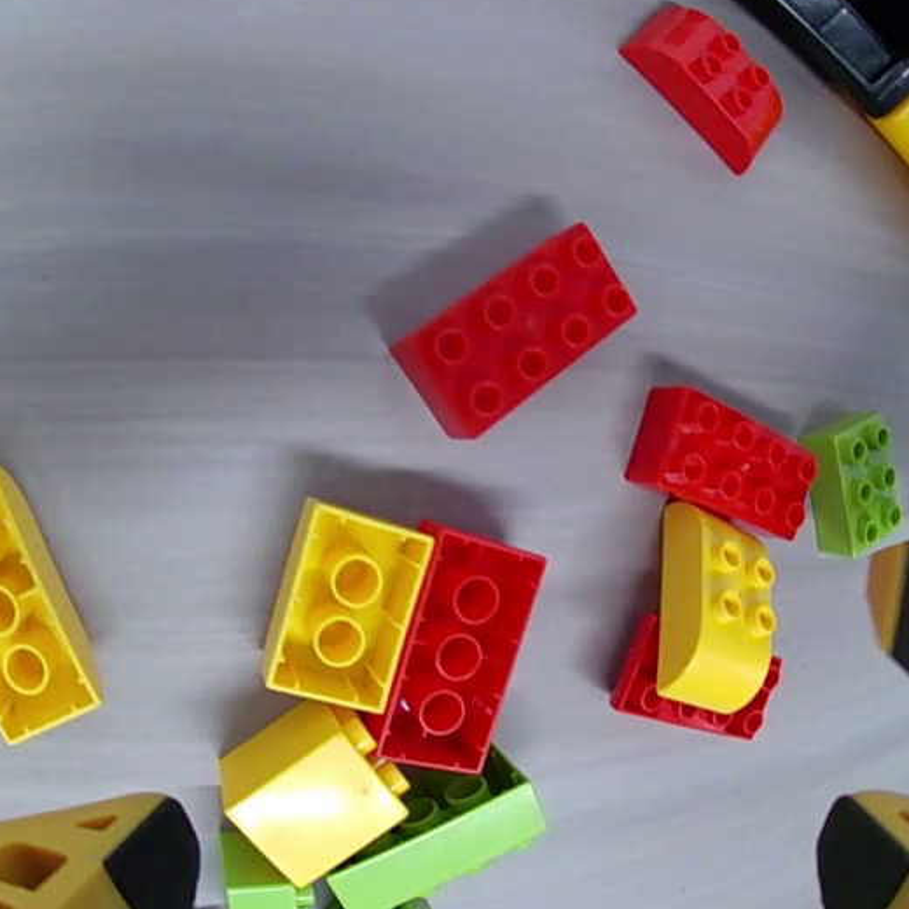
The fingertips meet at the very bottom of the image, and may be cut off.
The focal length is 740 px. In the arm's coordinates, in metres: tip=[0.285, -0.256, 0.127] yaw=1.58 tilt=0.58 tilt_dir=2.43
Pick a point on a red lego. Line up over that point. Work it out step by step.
Red lego: at (483, 359)
Spot straight below the gripper: (336, 676)
Gap right in the image ≈ 0.039 m
Gap up in the image ≈ 0.080 m
Image right, in the arm's axes = (cos(yaw), sin(yaw)) = (cos(1.58), sin(1.58)) = (-0.009, 1.000)
Image up, in the arm's axes = (-sin(yaw), cos(yaw)) = (-1.000, -0.009)
Move = gap right × image right + gap up × image up = 0.039 × (-0.009, 1.000) + 0.080 × (-1.000, -0.009) = (-0.080, 0.038) m
Target = tip + move = (0.285, -0.256) + (-0.080, 0.038) = (0.205, -0.218) m
Length of the move = √((-0.080)² + 0.038²) = 0.089 m
Already lined up (within 0.02 m)? 0.089 ≥ 0.02, so no
